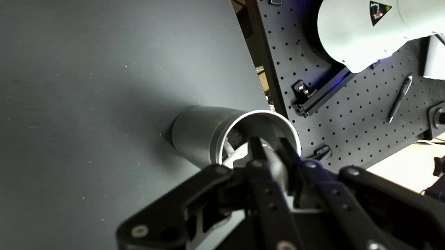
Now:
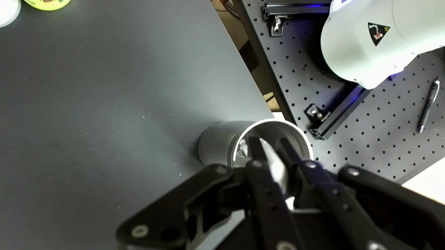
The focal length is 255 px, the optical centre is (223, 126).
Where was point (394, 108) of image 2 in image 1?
[371, 97]
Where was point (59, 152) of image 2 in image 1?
[23, 92]
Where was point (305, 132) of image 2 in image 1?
[289, 107]
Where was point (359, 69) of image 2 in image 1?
[350, 50]
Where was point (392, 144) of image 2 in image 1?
[364, 130]
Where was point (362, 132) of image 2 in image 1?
[340, 115]
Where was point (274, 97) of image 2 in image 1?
[264, 71]
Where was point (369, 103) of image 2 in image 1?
[350, 88]
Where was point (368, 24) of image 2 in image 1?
[370, 2]
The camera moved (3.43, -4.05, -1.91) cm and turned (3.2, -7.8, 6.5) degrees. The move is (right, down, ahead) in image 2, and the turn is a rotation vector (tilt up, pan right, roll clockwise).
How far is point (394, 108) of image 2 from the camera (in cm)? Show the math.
Match in image 1: (371, 97)
Lens distortion: small
Corrected for the turn = (371, 97) rotated by (-3.2, 7.8, -6.5) degrees = (416, 89)
Shift in x = 416 - 394 = 22 px
Pixels from centre = 416 - 223 = 193 px
Depth = (focal length * move right - pixels from centre * move ahead) / shift = (255 * 3.43 - 193 * (-1.91)) / 22 = (874.65 - (-368.63)) / 22 = 1243.28 / 22 = 56.5 cm
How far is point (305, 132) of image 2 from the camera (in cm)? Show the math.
Match in image 1: (289, 107)
Lens distortion: small
Corrected for the turn = (289, 107) rotated by (-3.2, 7.8, -6.5) degrees = (325, 111)
Shift in y = 111 - 132 = -21 px
Pixels from centre = 111 - 126 = -15 px
Depth = (focal length * move down - pixels from centre * move ahead) / shift = (255 * (-4.05) - (-15) * (-1.91)) / (-21) = (-1032.75 - 28.65) / (-21) = -1061.4 / (-21) = 50.5 cm
